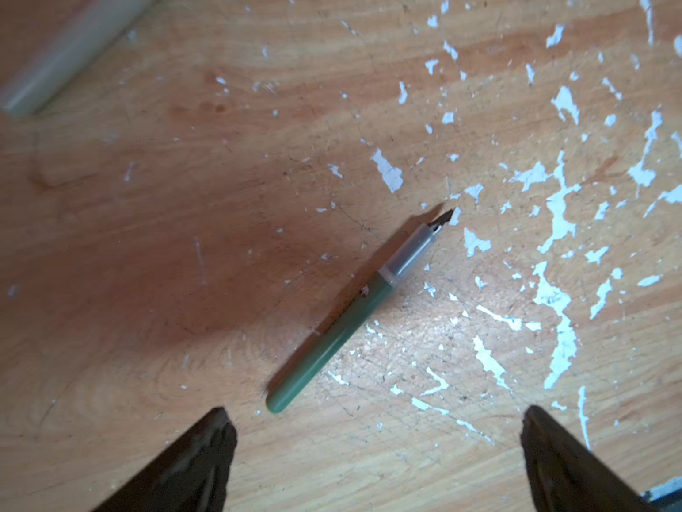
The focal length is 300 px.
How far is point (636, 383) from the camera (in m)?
0.183
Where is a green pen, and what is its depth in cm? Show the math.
Location: (376, 290)
Edges: (270, 410), (445, 212)
Span in the image = sqrt((445 - 270)^2 + (410 - 212)^2) = 264 px
Physical span: about 12.0 cm
Distance = focal length * physical span / span in the image = 300 * 12.0 / 264 = 13.6 cm
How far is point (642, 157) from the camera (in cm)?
16.0
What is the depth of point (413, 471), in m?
0.167
